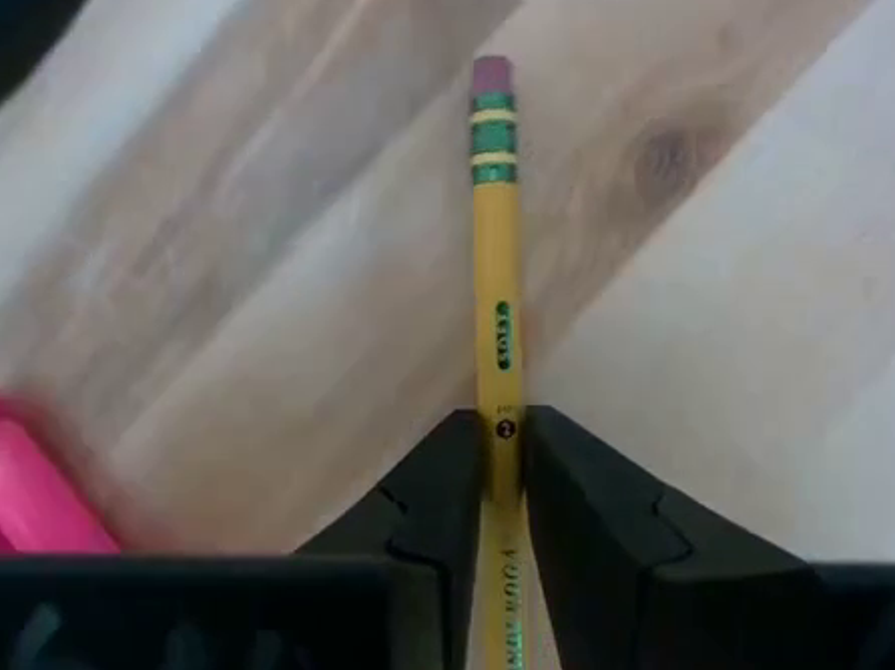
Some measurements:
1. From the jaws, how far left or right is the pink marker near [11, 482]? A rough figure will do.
8 centimetres to the left
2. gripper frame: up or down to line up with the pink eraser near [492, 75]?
up
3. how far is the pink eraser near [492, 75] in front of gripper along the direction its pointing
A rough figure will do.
2 centimetres
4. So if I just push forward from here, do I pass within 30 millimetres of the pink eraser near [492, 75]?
no
